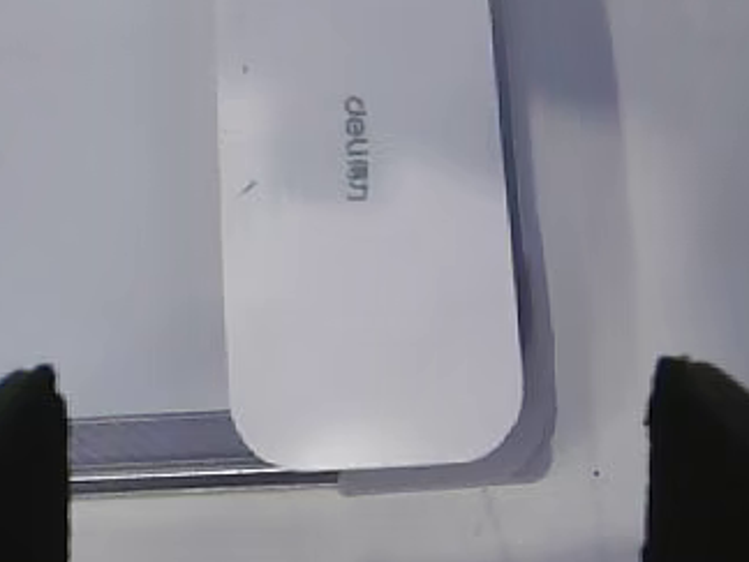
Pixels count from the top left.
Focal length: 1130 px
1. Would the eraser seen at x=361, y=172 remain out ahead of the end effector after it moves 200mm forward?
no
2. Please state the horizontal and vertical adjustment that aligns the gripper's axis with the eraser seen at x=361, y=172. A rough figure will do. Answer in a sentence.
It's 5mm right and 21mm down.
